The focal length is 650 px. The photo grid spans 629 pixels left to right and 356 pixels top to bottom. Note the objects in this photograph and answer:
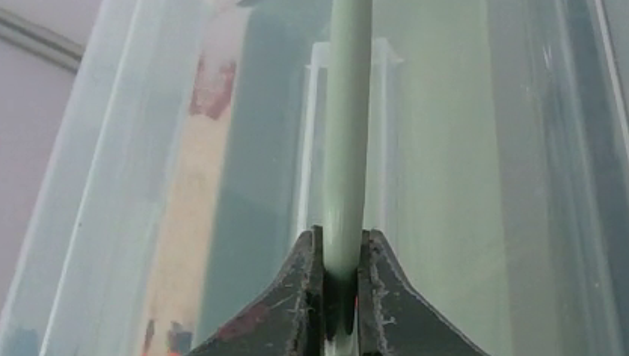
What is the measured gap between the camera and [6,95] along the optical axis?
895mm

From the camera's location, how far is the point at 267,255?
7.35 inches

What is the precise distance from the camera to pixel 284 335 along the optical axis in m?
0.087

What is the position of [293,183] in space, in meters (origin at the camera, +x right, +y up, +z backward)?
(-0.006, -0.001, -0.190)

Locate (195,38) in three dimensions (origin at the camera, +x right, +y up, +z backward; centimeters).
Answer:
(-4.0, 4.7, -22.0)

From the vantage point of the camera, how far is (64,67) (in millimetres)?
942

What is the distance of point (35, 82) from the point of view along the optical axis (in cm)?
91.9

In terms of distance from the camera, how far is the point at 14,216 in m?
0.881

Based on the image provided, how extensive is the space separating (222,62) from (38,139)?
78.0 centimetres

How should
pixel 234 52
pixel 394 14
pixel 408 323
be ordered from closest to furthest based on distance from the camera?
pixel 408 323, pixel 394 14, pixel 234 52

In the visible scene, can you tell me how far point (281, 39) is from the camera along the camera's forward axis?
0.203m

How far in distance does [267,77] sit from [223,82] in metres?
0.017

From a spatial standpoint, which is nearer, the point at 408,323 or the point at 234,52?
the point at 408,323

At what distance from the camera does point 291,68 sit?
19.9cm

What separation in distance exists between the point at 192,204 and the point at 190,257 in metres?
0.016

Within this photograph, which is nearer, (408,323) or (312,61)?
(408,323)
